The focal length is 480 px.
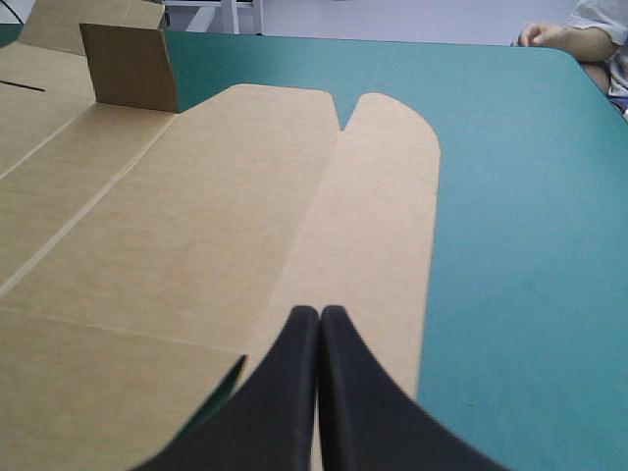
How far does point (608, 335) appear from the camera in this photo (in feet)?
1.051

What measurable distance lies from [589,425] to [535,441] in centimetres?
3.5

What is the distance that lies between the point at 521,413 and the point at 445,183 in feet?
0.727

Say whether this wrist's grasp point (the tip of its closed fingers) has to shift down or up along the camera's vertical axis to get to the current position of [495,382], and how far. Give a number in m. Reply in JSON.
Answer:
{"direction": "down", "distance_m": 0.069}

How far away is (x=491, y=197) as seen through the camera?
0.433 metres

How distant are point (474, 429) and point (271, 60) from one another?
52.9cm

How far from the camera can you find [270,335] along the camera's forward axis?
27.9 centimetres

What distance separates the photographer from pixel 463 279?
35.6 centimetres

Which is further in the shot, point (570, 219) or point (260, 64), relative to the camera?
point (260, 64)

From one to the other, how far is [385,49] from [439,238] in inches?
15.71

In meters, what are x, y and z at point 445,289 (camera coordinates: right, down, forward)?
(0.095, 0.055, 0.347)

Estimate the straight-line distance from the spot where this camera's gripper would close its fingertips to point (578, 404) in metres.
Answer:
0.233

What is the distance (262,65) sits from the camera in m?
0.647

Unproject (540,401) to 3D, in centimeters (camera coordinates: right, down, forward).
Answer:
(13.1, 10.9, 28.2)

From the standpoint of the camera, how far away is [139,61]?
460mm

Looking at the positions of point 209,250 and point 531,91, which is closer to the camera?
point 209,250

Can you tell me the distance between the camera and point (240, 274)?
0.315 metres

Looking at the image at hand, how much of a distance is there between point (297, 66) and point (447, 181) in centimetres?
29.4

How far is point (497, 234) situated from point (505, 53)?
0.407 metres

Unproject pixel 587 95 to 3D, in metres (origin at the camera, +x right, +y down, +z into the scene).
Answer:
(0.336, -0.143, 0.599)

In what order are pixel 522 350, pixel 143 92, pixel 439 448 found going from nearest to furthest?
pixel 439 448 < pixel 522 350 < pixel 143 92

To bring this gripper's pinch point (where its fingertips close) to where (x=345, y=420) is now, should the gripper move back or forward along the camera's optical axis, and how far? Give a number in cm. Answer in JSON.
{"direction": "back", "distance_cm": 5.0}

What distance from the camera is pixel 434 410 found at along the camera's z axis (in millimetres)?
276

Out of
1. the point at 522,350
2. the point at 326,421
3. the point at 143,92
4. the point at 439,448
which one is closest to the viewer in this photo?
the point at 439,448

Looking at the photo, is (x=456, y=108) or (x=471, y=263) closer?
(x=471, y=263)

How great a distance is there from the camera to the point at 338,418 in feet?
0.245

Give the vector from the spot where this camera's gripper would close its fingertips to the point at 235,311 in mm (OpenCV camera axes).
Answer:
(-47, 27, 168)
